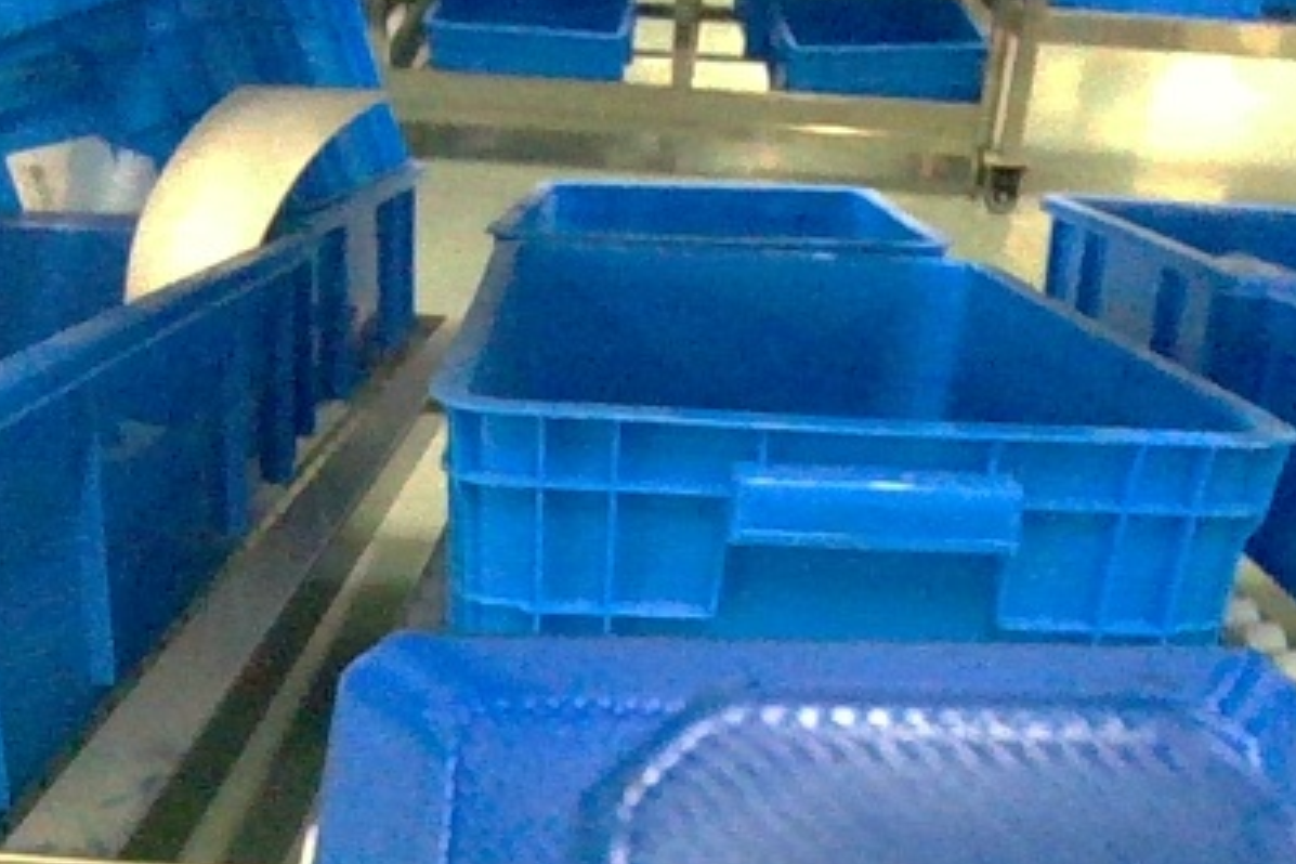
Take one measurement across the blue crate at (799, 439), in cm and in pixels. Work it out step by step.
Real size ≈ 29.9 cm
Edge pixels: (452, 434), (1283, 447)
Size in the image = √((1283 − 452)² + (447 − 434)²) = 831 px
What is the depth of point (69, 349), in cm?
47.9
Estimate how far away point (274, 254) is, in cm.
73.9
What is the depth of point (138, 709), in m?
0.54
